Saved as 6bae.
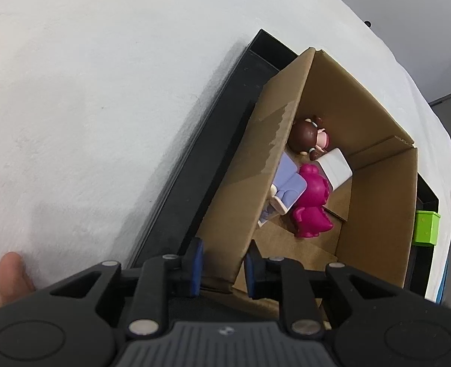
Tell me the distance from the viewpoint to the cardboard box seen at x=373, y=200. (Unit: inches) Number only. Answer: 9.6
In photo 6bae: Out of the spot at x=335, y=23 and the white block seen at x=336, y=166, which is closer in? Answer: white block seen at x=336, y=166
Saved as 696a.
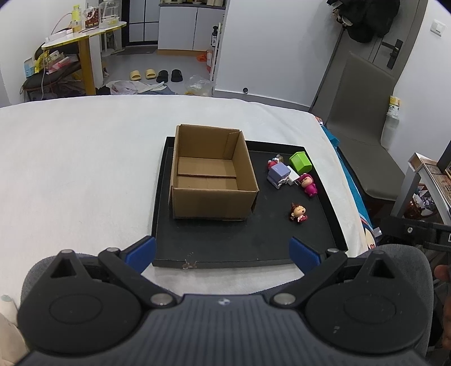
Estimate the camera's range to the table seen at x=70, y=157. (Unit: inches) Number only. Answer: 17.8
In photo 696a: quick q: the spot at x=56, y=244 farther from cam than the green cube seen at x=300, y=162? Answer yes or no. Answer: no
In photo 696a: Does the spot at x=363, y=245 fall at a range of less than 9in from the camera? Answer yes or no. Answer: no
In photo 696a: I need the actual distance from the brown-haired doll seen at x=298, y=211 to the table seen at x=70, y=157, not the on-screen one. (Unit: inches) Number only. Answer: 22.8
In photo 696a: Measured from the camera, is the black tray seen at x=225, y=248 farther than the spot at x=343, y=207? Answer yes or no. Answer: no
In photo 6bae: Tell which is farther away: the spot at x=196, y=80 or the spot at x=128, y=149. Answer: spot at x=196, y=80
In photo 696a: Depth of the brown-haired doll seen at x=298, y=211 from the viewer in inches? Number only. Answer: 16.7
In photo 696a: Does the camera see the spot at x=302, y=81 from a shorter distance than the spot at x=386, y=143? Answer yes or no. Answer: no
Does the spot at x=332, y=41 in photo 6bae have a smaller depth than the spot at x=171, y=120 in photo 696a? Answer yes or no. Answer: yes
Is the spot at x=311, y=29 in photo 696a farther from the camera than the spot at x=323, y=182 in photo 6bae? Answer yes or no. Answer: yes
